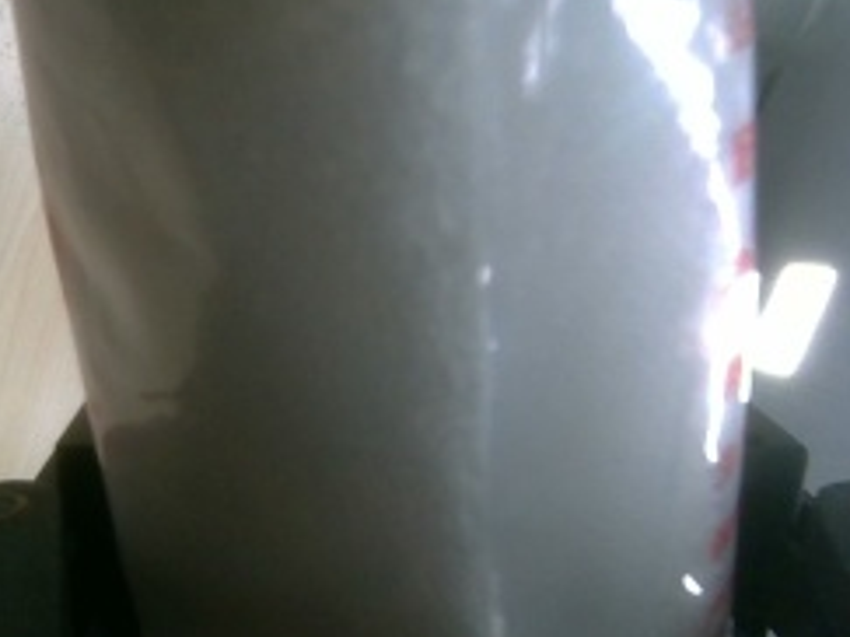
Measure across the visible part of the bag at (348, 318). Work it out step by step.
Real size: about 5.9 cm
Edges: (71, 318), (746, 318)
Size in the image = 746 - 71 = 675 px
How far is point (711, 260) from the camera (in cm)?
6.2
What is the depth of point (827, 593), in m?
0.064
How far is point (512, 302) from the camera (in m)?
0.060
